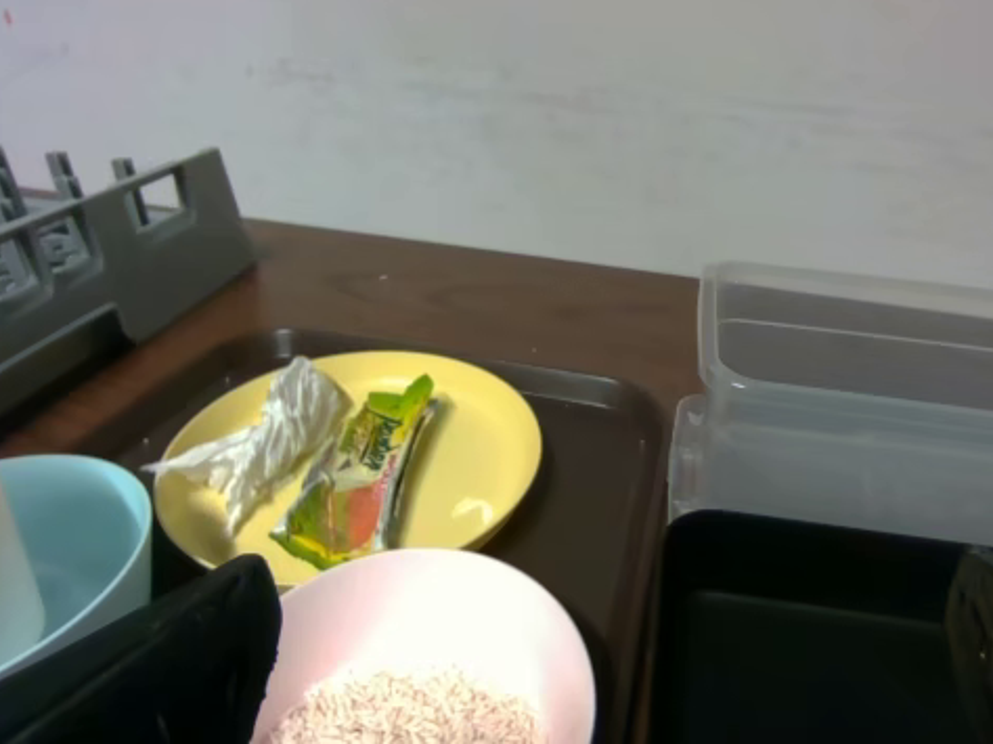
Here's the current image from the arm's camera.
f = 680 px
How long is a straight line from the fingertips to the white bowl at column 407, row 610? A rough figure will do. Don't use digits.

nineteen centimetres

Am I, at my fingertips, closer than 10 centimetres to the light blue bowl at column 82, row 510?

no

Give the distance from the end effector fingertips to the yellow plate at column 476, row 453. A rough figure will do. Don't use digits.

twenty-nine centimetres

